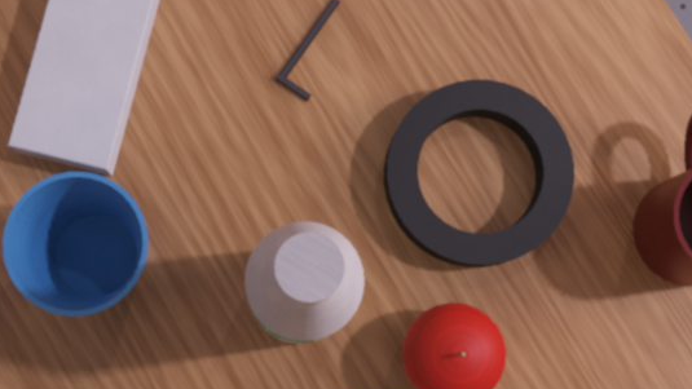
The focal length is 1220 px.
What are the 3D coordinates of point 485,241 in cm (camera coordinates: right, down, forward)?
(8.3, 2.8, 73.6)

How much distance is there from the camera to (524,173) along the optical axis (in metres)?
0.767

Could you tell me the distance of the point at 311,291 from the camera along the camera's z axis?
0.519 m

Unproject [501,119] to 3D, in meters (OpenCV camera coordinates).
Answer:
(0.096, -0.046, 0.761)

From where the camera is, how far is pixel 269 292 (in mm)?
580

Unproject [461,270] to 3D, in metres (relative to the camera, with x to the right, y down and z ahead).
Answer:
(0.071, 0.047, 0.757)

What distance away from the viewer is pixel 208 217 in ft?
2.468

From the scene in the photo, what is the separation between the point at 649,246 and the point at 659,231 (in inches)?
0.95

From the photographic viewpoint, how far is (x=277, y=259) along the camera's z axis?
52.0 cm

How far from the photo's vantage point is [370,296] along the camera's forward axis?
2.466 feet

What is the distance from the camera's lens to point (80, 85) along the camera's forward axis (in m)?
0.734

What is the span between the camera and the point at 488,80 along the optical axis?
74.9cm

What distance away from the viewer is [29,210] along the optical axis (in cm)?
67.6
